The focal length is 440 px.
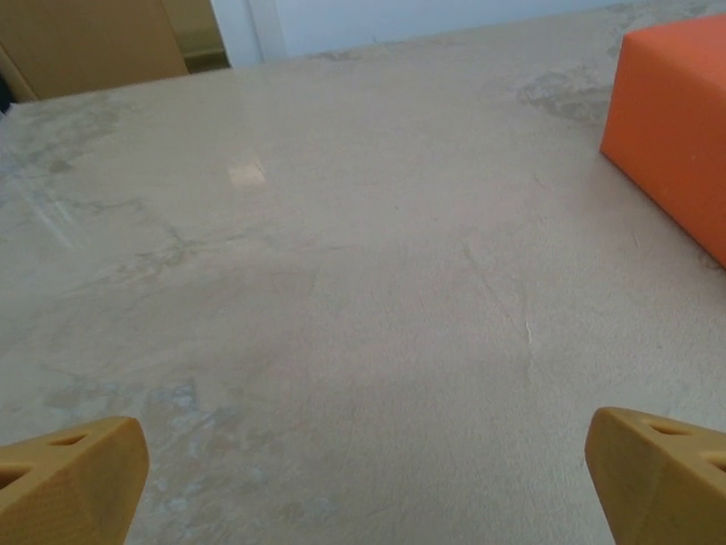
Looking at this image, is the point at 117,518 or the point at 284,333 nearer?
the point at 117,518

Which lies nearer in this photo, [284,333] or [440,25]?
[284,333]

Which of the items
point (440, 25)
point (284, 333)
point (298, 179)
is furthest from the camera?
point (440, 25)

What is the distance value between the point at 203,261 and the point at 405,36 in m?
0.376

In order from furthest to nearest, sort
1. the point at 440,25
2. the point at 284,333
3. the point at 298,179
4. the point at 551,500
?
the point at 440,25
the point at 298,179
the point at 284,333
the point at 551,500

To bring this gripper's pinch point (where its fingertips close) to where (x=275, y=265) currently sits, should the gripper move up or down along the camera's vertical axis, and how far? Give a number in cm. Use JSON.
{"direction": "up", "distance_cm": 3.7}

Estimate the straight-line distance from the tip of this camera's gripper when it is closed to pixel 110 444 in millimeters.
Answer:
49

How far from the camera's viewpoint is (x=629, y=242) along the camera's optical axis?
0.228 metres

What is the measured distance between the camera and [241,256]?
0.836 ft

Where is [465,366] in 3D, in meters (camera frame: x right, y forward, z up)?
(0.047, 0.193, -0.042)

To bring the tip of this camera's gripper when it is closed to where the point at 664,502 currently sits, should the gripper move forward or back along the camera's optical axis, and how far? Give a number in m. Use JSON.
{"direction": "back", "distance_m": 0.022}

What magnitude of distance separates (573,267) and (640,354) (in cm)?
5.3

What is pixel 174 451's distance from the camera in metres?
0.182

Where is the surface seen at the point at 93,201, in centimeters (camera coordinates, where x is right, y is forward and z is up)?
(-18.6, 30.8, 4.8)

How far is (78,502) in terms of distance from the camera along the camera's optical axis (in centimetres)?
7.4

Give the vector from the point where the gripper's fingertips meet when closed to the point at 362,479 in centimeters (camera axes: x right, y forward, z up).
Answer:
(0.1, 7.2, -4.5)

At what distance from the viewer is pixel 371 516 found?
158 mm

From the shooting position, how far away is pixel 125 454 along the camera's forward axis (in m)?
0.088

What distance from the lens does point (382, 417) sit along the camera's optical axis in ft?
0.595

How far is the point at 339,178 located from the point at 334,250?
2.60 inches

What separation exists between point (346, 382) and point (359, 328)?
2.8 centimetres

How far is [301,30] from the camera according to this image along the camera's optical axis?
47.7 centimetres

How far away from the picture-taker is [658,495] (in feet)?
0.239

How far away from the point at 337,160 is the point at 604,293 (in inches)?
7.29

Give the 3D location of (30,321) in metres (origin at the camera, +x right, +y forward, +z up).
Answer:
(-0.180, 0.240, -0.029)

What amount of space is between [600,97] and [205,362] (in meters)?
0.325

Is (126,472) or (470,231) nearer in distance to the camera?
(126,472)
